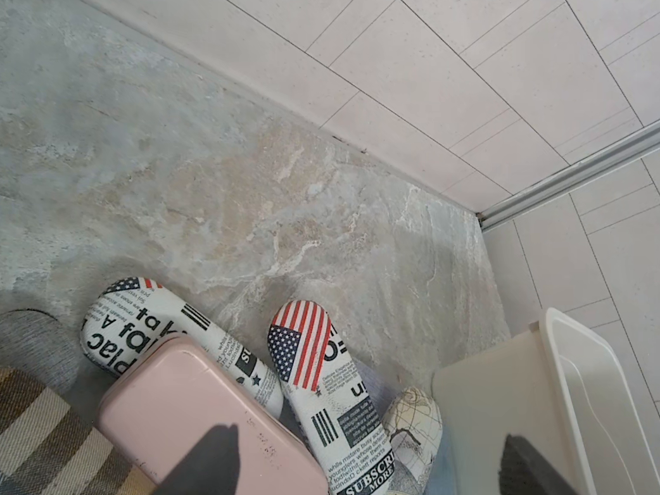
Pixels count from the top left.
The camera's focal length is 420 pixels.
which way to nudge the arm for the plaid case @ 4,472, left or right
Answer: left
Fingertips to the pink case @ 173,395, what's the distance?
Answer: 21.9 cm
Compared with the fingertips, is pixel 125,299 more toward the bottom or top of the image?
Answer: top
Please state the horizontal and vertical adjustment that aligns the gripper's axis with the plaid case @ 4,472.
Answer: left: 16.9 cm, down: 10.4 cm
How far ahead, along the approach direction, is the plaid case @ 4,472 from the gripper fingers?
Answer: 5.7 cm
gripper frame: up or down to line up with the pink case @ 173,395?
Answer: down
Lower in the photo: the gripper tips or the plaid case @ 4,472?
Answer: the plaid case @ 4,472
